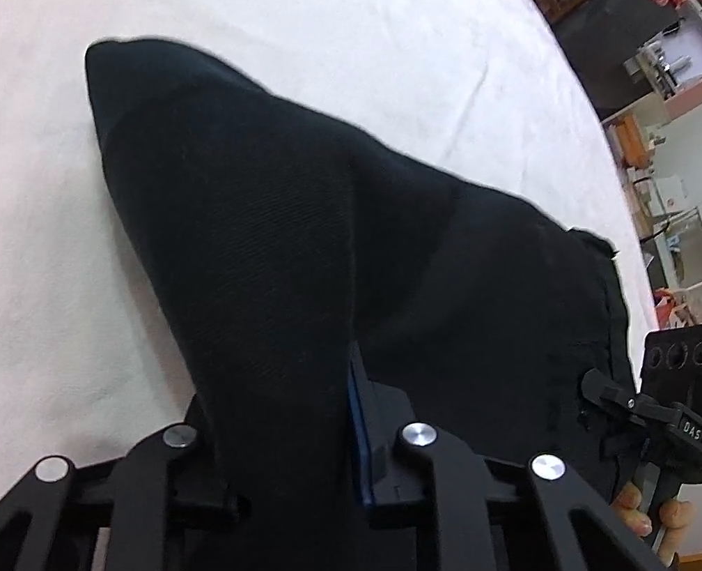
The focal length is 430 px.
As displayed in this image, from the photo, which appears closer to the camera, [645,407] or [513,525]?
[513,525]

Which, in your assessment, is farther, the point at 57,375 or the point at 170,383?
the point at 170,383

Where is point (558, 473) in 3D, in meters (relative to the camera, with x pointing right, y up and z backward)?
(0.042, -0.038, -0.073)

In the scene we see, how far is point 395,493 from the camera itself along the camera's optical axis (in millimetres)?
75

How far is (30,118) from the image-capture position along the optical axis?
0.121 metres

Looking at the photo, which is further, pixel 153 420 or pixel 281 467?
pixel 153 420

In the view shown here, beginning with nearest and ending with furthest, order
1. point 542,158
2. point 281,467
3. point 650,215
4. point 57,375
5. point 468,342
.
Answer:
point 281,467 < point 57,375 < point 468,342 < point 542,158 < point 650,215

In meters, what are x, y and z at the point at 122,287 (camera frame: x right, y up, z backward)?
(-0.079, -0.002, -0.134)

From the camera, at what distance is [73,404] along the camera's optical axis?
0.363 feet

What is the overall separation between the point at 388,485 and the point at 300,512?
2.8cm

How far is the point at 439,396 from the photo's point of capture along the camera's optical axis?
0.184 meters

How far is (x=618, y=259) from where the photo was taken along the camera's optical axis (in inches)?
23.41

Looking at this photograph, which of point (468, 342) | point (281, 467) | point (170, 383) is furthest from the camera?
point (468, 342)

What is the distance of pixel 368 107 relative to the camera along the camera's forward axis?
0.892 ft

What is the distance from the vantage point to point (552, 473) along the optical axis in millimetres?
73

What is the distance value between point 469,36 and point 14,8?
52.1cm

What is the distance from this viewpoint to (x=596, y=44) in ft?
4.847

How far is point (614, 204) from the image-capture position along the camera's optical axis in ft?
2.253

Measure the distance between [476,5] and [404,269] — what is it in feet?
2.078

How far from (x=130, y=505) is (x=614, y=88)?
8.504ft

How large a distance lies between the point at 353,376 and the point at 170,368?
70 millimetres

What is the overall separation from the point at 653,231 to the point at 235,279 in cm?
227.5

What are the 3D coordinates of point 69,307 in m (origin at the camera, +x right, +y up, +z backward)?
(-0.092, -0.009, -0.119)
